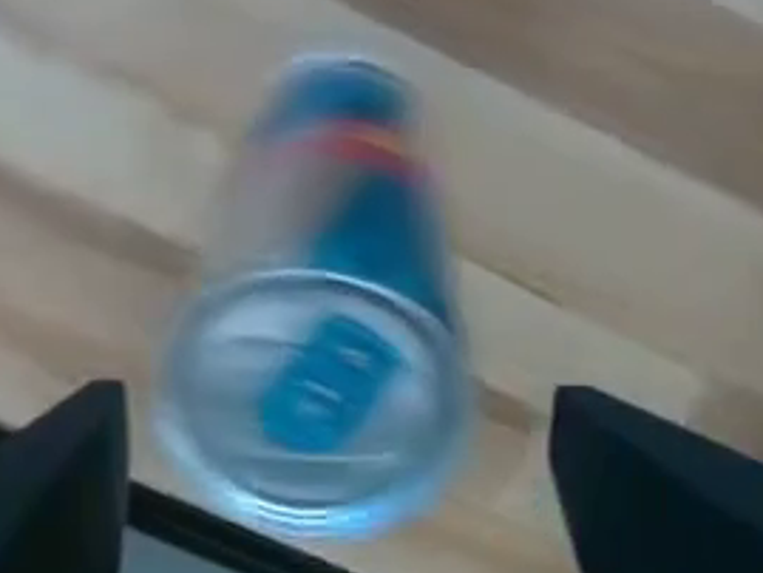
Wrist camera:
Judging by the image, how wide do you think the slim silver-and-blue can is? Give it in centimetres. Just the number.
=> 4.2
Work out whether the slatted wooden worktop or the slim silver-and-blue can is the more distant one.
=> slatted wooden worktop
